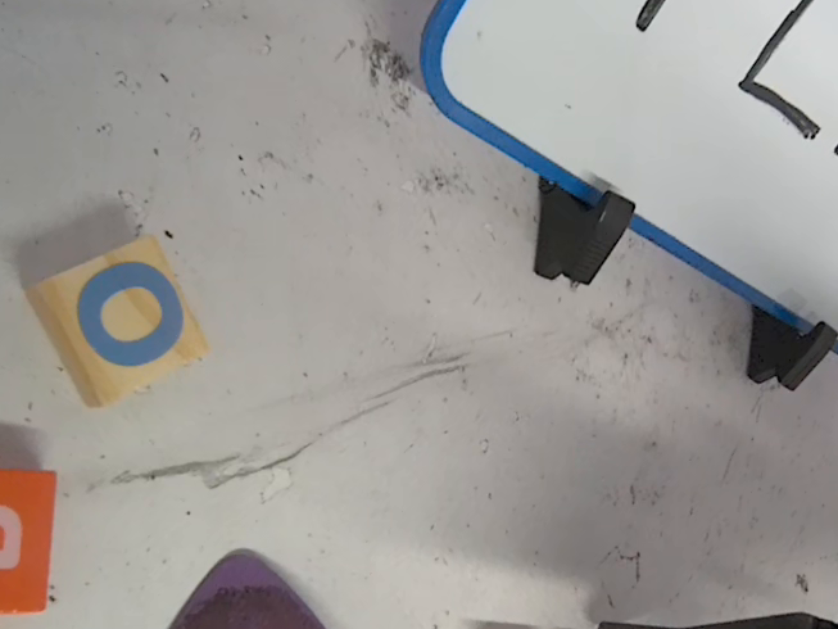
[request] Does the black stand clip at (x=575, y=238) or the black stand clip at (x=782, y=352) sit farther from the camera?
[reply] The black stand clip at (x=782, y=352).
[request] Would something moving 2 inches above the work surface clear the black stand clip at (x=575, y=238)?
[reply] Yes.
